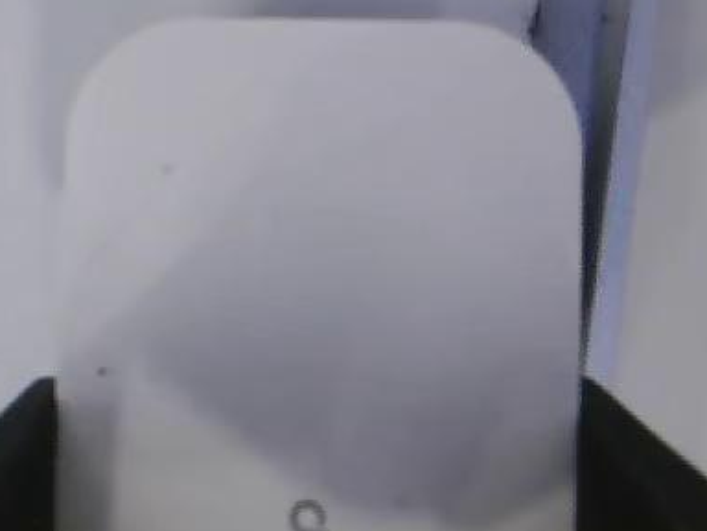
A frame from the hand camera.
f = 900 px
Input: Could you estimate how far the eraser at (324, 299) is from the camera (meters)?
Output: 0.10 m
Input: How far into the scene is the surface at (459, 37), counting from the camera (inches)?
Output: 4 in
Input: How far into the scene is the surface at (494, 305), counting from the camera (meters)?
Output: 0.10 m
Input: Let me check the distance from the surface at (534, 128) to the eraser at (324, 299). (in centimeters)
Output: 3 cm
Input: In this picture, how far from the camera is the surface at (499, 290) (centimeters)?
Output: 10 cm
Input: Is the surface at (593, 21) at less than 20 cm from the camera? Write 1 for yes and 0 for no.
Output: 1
